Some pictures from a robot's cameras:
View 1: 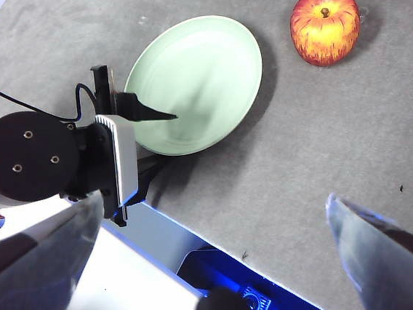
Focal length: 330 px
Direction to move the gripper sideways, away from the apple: left.
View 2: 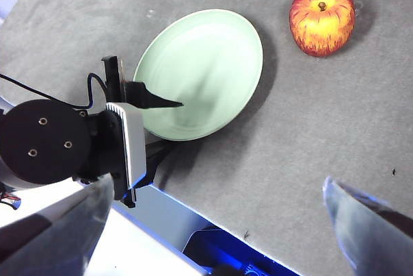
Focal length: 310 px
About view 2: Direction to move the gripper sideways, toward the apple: right.
